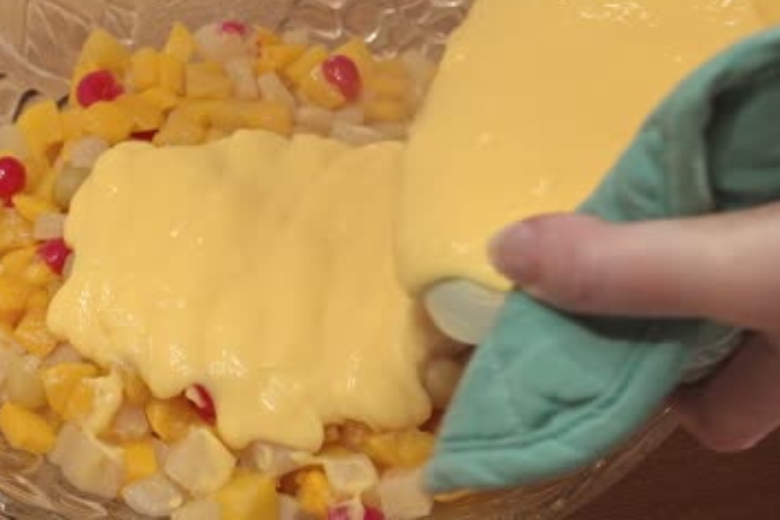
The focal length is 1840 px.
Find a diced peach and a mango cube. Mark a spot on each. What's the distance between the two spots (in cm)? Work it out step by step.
Diced peach: pixel (399, 448), depth ≈ 56.1 cm
Mango cube: pixel (25, 430), depth ≈ 57.9 cm
Offset in the image plane ≈ 11.7 cm
Depth offset = 57.9 - 56.1 = 1.8 cm
Total distance = √(offset in the image plane² + depth offset²) = √(11.7² + 1.8²) = 11.8 cm
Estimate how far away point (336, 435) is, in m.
0.567
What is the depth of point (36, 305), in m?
0.603
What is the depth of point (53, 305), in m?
0.588
